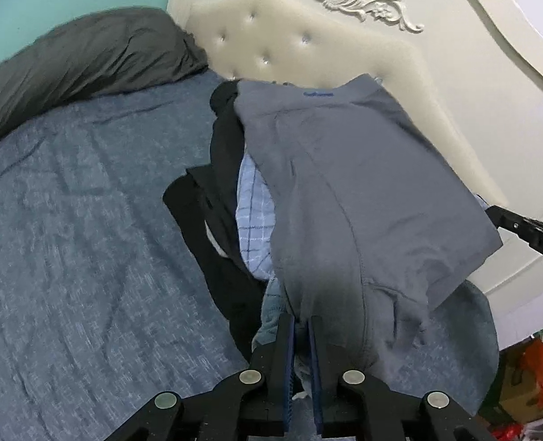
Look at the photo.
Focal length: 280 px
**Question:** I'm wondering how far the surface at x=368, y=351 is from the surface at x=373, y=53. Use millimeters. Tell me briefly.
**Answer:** Just about 522 millimeters.

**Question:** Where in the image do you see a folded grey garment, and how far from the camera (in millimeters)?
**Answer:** x=354, y=178, 191 millimeters

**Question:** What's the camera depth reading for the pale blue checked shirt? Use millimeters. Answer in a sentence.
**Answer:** That's 167 millimeters.

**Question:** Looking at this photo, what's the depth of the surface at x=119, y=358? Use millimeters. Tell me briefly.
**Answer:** Maybe 297 millimeters.

